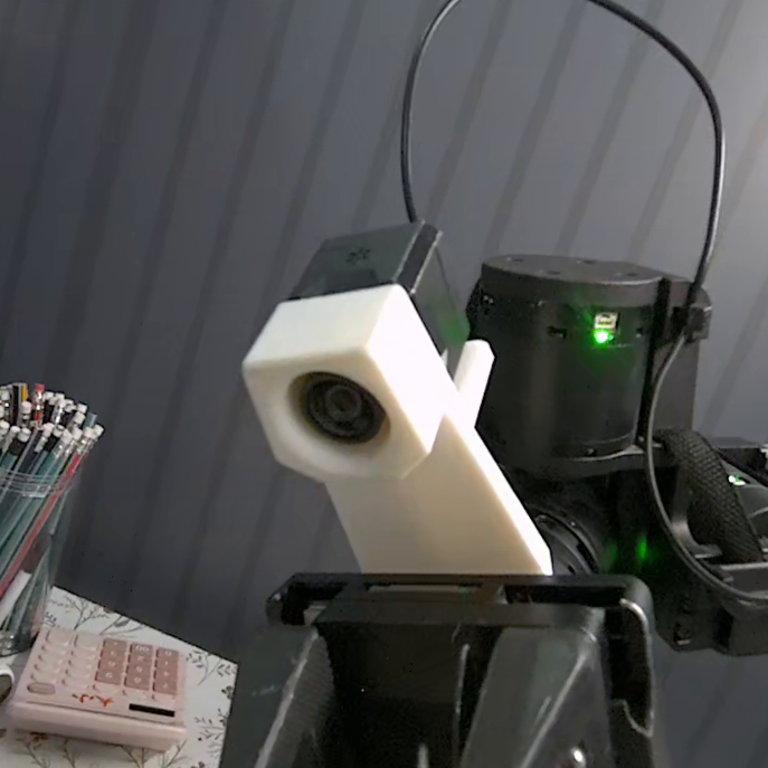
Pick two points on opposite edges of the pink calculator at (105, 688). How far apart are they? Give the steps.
Real size ≈ 11.8 cm
Edge pixels: (20, 674), (183, 702)
Size in pixels = sqrt((183 - 20)^2 + (702 - 674)^2) = 165 px
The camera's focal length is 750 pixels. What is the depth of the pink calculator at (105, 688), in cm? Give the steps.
Distance from the camera = focal length * real size / size in pixels = 750 * 11.8 / 165 = 53.6 cm
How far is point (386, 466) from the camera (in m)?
0.162
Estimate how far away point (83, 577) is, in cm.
75.4
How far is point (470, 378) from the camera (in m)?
0.176
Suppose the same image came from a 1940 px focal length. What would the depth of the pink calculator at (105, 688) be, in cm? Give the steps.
Distance from the camera = focal length * real size / size in pixels = 1940 * 11.8 / 165 = 138.7 cm
